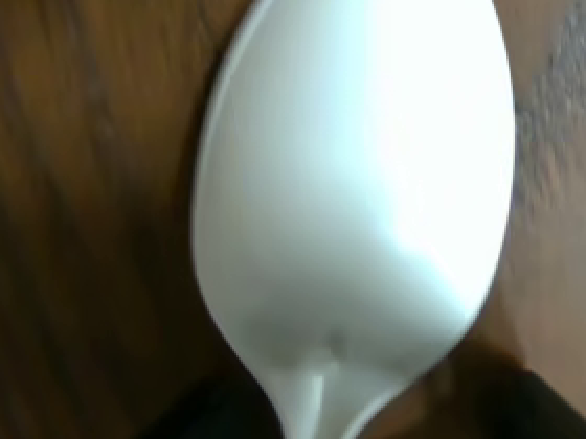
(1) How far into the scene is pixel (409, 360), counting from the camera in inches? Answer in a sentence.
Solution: The estimated depth of pixel (409, 360) from the camera is 3.4 inches.
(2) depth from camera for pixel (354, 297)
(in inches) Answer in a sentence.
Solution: The estimated depth of pixel (354, 297) from the camera is 3.3 inches.
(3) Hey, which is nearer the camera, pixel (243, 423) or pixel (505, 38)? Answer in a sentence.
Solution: Of pixel (243, 423) and pixel (505, 38), the one in front from the camera's view is pixel (505, 38).
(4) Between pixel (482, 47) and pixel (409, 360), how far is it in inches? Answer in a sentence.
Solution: Measured in 3D, the distance from pixel (409, 360) to pixel (482, 47) is 1.6 inches.
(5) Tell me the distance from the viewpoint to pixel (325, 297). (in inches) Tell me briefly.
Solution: The image puts pixel (325, 297) at a depth of 3.3 inches.
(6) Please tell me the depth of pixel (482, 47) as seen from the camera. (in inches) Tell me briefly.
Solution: Pixel (482, 47) lies at roughly 2.9 inches from the camera.
